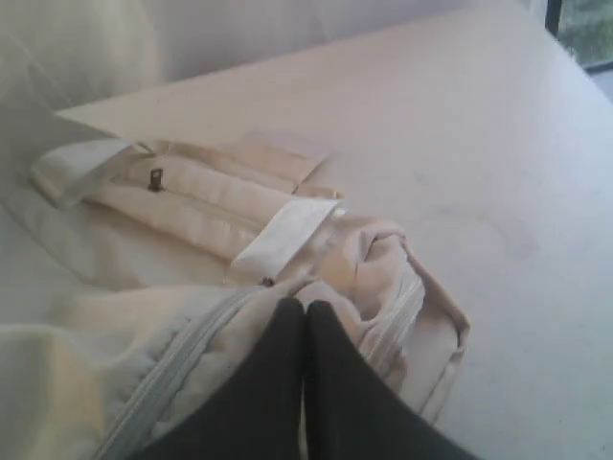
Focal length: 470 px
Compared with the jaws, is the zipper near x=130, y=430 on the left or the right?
left
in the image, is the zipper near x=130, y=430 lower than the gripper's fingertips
yes
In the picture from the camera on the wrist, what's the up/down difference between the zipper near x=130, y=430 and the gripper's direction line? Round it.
down 7 centimeters
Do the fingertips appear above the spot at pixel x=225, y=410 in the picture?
yes
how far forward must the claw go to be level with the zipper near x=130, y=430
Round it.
roughly 4 centimeters
